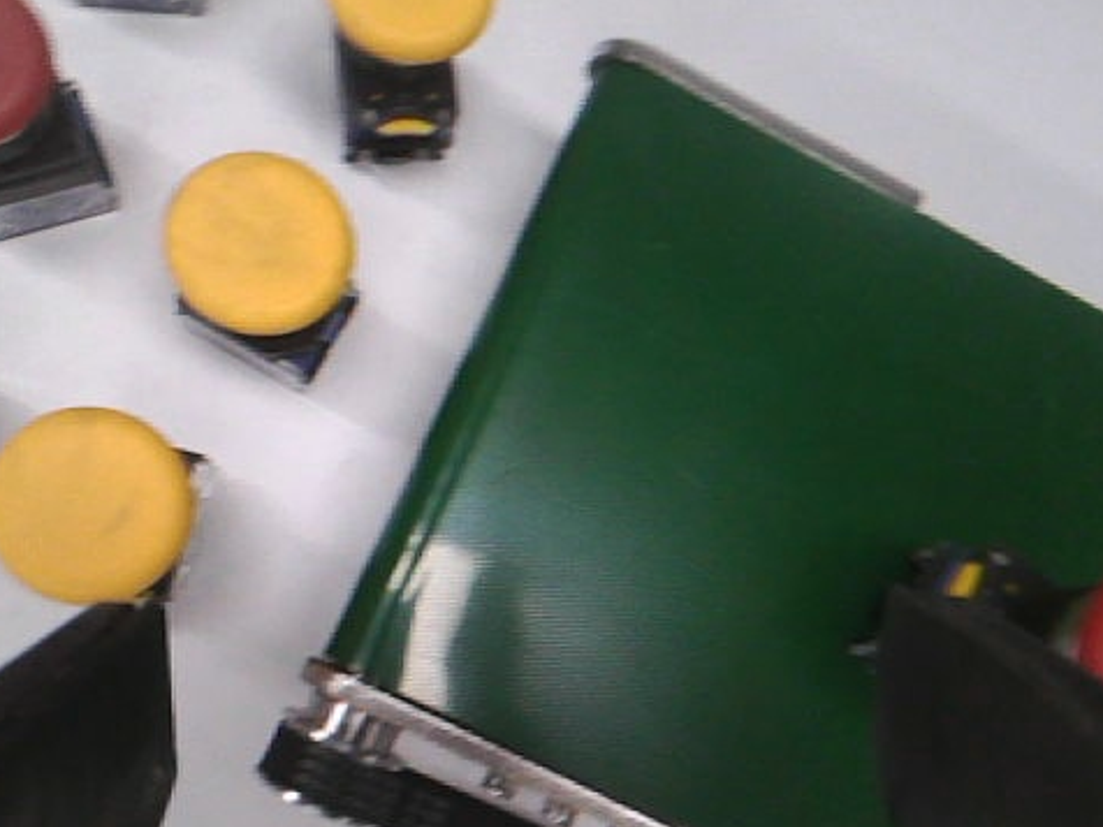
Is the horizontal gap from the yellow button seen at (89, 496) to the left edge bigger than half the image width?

No

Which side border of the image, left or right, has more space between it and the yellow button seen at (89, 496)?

Right

